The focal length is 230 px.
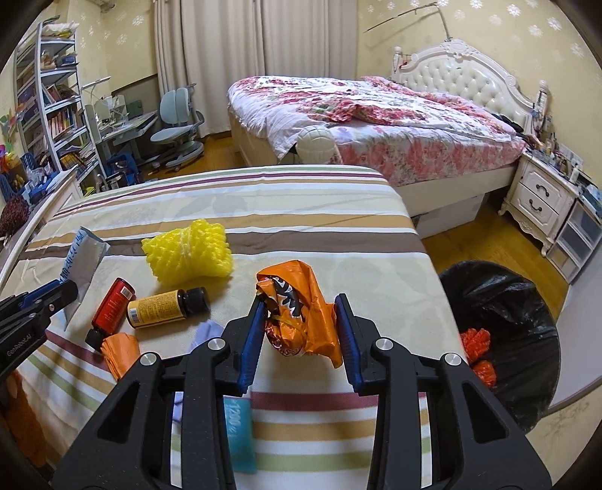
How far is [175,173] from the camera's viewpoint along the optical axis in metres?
1.857

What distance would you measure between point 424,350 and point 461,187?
108.0 cm

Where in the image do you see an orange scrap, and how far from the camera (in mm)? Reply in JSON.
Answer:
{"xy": [120, 352], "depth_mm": 118}

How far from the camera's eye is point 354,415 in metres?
0.110

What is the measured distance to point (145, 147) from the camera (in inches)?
82.53

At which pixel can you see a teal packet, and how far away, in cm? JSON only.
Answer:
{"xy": [239, 422], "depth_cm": 10.1}

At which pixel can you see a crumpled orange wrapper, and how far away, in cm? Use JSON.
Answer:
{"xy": [301, 305], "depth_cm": 11.1}

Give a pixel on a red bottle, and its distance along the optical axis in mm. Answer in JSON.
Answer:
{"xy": [113, 307], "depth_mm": 145}

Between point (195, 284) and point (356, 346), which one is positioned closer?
point (356, 346)

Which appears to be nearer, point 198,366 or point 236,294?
point 198,366

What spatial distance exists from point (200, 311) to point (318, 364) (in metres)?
0.093

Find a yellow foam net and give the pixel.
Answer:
(190, 251)

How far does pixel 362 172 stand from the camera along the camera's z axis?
0.341 metres

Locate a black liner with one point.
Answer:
[526, 302]

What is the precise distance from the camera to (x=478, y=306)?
0.925ft

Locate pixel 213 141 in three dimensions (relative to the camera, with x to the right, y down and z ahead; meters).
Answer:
(-1.040, -1.203, 2.429)

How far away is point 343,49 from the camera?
2.200 m

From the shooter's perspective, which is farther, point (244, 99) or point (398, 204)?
point (244, 99)

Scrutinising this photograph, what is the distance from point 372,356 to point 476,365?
32.7 cm

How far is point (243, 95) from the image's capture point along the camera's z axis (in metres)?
1.197

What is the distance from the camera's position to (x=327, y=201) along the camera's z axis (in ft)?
0.903

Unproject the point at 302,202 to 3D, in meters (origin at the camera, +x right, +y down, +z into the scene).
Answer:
(0.001, -0.048, 0.273)

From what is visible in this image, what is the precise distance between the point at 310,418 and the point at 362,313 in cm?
8.6
